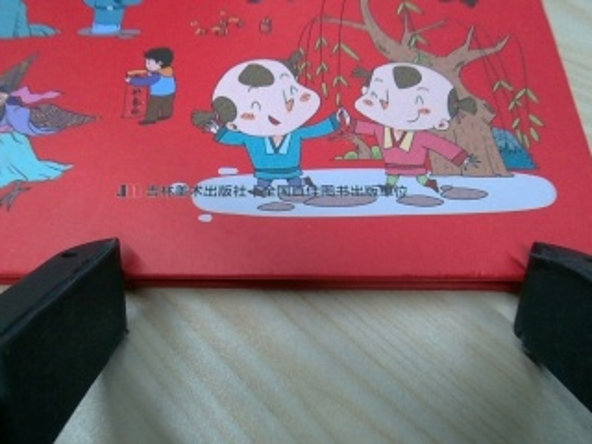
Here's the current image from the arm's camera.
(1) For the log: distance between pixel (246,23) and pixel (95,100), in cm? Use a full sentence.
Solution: The straight-line distance between pixel (246,23) and pixel (95,100) is 5.5 centimeters.
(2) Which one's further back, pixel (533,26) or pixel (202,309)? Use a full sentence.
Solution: From the camera's viewpoint, the farther of pixel (533,26) and pixel (202,309) is pixel (533,26).
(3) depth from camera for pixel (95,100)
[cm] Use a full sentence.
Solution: The depth of pixel (95,100) is 11.0 centimeters.
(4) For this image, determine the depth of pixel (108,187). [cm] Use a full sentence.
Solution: The distance from the camera to pixel (108,187) comes out to 9.6 centimeters.
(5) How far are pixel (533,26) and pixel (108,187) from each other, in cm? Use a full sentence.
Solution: Between pixel (533,26) and pixel (108,187), the distance is 13.7 centimeters.
